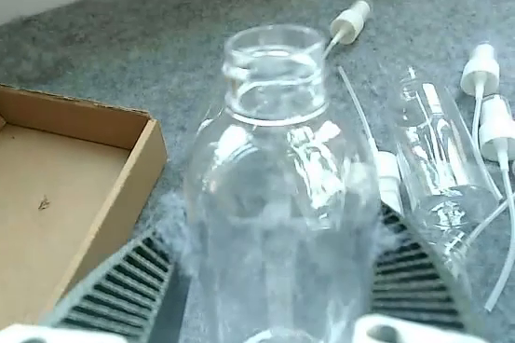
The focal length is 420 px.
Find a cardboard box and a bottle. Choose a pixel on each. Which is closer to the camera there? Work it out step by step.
Cardboard box: at (37, 181), depth ≈ 29.6 cm
Bottle: at (452, 199), depth ≈ 25.3 cm
Depths: 25.3 < 29.6
Answer: bottle
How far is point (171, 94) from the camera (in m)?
0.337
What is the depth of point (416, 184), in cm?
26.2
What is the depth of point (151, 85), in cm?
34.7
